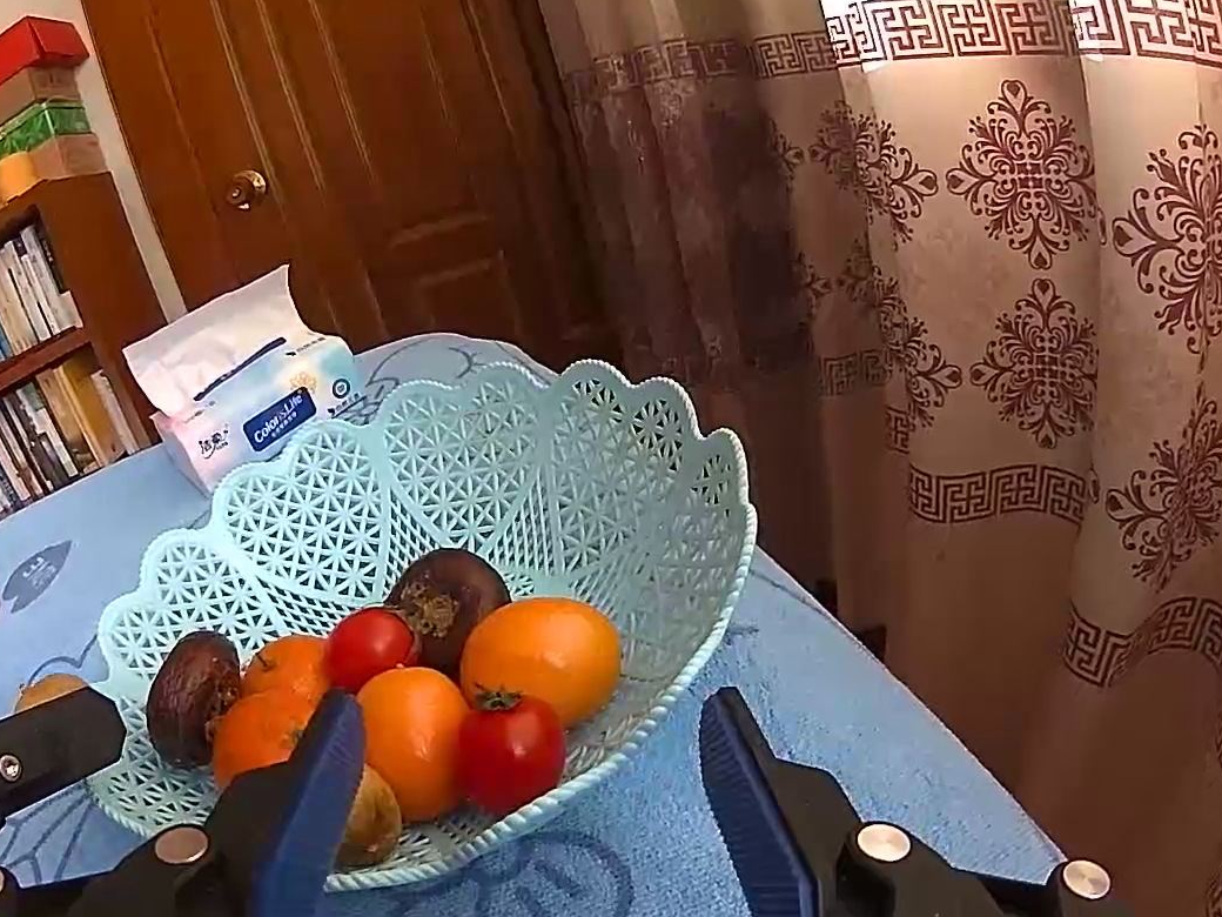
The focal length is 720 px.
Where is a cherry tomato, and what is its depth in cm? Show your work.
Pixel: (510, 747)
Edges: (457, 760), (564, 752)
Apparent size = sqrt((564 - 457)^2 + (760 - 752)^2) = 107 px
Physical size: about 2.5 cm
Depth = focal length * physical size / apparent size = 720 * 2.5 / 107 = 16.8 cm
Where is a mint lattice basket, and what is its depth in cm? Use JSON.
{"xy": [589, 487], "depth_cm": 26.0}
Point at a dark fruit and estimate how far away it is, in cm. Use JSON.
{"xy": [196, 683], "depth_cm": 18.1}
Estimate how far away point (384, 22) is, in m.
1.005
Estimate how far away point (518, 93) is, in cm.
108.9
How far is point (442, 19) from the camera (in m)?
1.013
